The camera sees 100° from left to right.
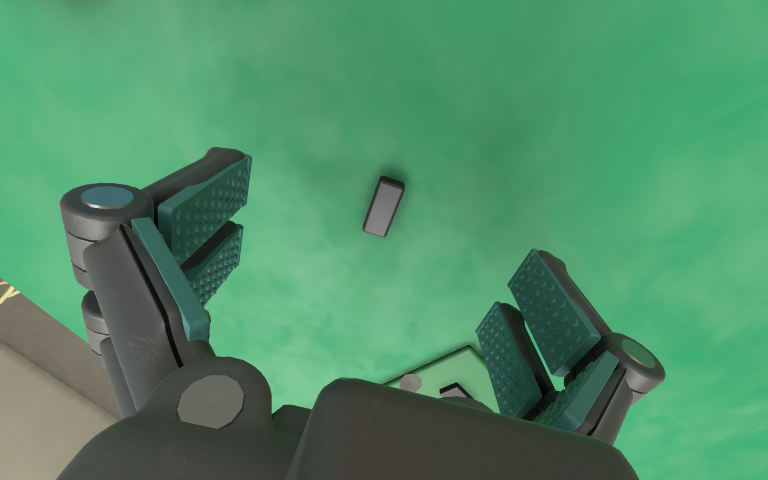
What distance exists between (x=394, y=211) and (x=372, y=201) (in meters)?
0.01

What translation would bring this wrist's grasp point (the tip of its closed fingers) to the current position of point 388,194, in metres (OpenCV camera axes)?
(0.004, -0.030, 0.028)

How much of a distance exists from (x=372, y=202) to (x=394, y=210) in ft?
0.04

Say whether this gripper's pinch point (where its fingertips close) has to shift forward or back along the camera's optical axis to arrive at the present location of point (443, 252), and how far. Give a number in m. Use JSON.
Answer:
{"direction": "forward", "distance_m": 0.055}

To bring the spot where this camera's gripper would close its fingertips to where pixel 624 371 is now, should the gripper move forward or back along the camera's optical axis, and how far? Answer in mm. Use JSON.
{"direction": "back", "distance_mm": 53}

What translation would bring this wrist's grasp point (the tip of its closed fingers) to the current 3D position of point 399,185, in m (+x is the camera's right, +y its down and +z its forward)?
(0.009, -0.034, 0.027)

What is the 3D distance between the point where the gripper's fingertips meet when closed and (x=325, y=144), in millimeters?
66

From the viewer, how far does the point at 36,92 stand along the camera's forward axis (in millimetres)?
155

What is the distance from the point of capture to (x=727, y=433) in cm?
27.1

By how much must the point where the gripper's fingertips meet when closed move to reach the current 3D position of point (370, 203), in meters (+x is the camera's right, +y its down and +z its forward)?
(-0.006, -0.026, 0.037)

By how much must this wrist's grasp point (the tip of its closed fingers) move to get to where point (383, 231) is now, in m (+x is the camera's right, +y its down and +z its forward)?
(0.001, -0.011, 0.040)

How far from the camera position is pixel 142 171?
0.569 ft

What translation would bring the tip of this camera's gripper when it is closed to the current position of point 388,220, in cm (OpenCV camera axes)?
(0.4, -1.7, 3.6)

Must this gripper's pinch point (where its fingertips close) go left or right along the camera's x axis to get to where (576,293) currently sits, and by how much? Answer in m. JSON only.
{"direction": "right", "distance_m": 0.066}

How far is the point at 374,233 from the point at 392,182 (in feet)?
0.10

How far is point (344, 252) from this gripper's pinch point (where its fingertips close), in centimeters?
6.3

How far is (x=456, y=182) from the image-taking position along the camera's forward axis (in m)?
0.17

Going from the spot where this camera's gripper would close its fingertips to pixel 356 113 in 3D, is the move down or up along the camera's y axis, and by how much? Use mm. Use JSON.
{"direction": "up", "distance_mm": 67}

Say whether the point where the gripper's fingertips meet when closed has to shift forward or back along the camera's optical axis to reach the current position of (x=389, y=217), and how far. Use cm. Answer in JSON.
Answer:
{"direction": "forward", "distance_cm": 3.5}

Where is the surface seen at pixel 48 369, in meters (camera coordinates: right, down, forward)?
(-1.572, 0.607, 1.518)
